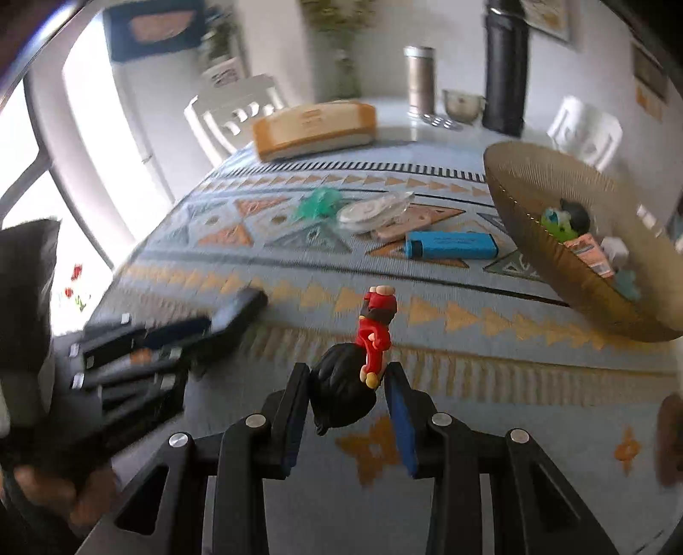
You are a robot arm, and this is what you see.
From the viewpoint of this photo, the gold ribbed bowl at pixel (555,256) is 5 inches away.
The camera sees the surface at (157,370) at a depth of 4 inches.
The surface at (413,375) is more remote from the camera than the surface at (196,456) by 3 inches.
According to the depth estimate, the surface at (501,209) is 6 inches from the camera.
